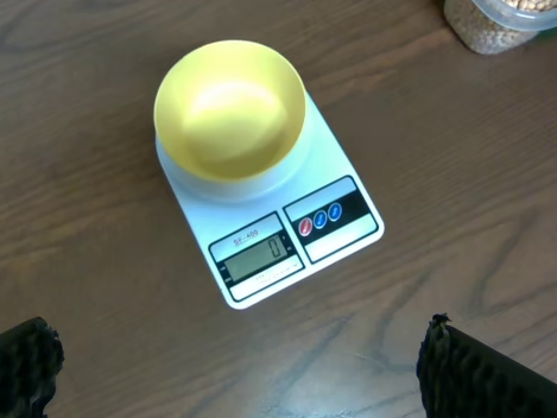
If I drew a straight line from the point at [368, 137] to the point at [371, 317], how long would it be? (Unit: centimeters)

Approximately 16.7 cm.

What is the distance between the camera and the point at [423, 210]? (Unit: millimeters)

362 mm or so.

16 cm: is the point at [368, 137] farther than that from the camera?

yes

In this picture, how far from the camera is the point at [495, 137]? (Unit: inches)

Roughly 15.0 in from the viewpoint.

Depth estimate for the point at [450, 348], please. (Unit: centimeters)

The depth is 9.1 cm.

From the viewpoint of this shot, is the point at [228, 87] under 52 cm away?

yes

